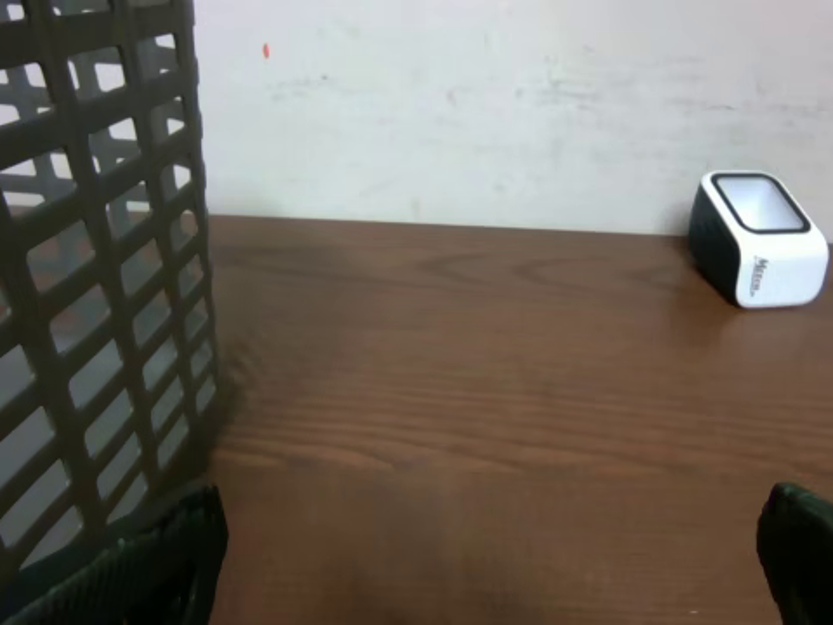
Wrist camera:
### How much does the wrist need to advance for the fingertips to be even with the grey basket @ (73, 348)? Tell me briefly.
The remaining forward travel before the fingers are even with the grey basket @ (73, 348) is 0.084m.

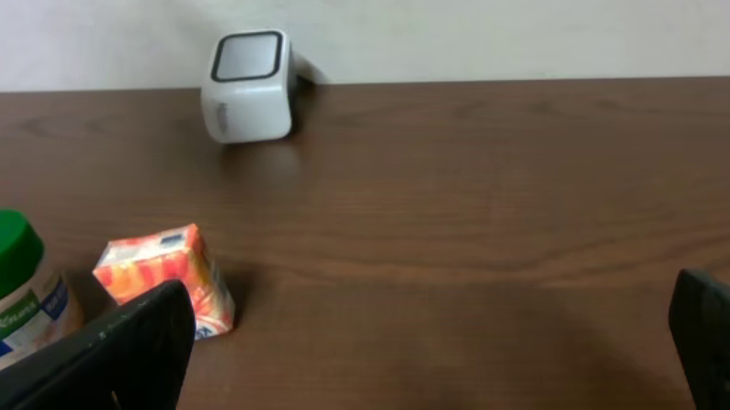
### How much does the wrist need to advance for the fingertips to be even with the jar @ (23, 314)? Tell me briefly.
The remaining forward travel before the fingers are even with the jar @ (23, 314) is 0.125m.

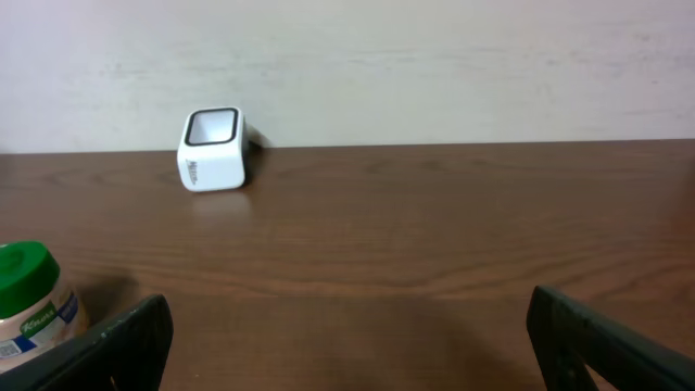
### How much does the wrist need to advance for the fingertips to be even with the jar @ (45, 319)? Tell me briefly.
The remaining forward travel before the fingers are even with the jar @ (45, 319) is 0.125m.

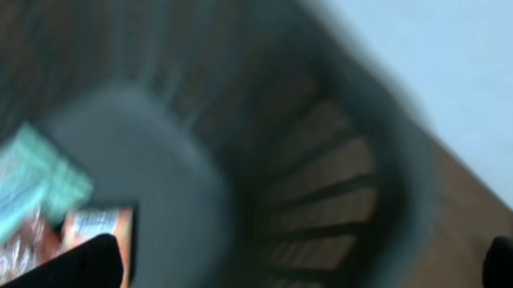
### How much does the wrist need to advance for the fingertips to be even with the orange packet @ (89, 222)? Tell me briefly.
The remaining forward travel before the fingers are even with the orange packet @ (89, 222) is 0.195m.

